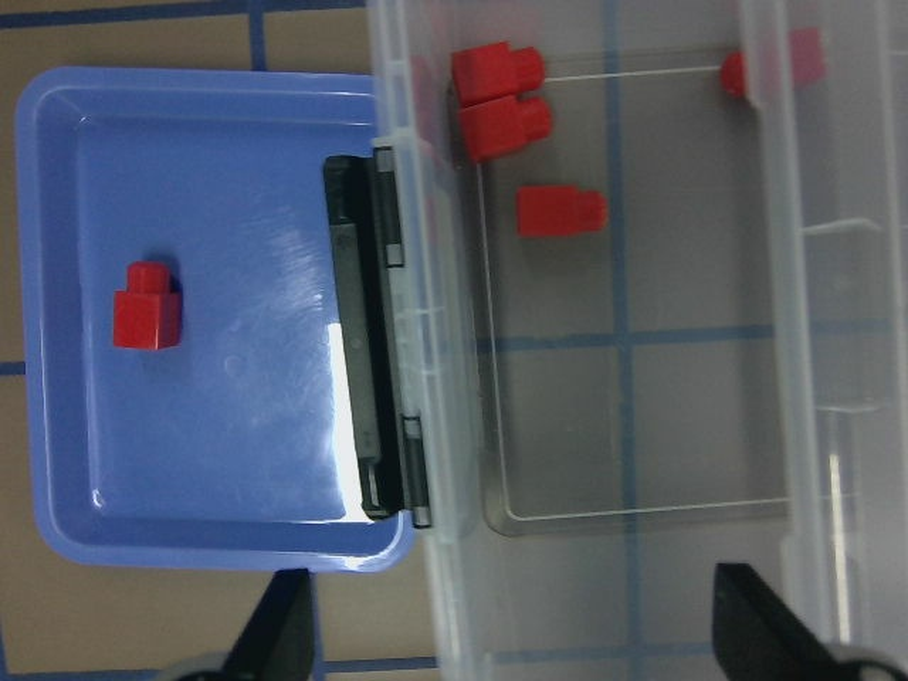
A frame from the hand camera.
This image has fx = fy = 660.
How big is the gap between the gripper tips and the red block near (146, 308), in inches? 14.0 inches away.
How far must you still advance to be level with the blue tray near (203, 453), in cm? Approximately 30.8 centimeters.
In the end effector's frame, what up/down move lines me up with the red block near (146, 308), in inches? Go 1.9 inches up.
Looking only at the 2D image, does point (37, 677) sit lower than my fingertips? Yes.
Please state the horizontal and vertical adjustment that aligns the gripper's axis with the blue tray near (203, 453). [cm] You'd move 19.8 centimeters left and 5.7 centimeters down.
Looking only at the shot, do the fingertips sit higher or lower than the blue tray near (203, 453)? The fingertips are lower in the shot.
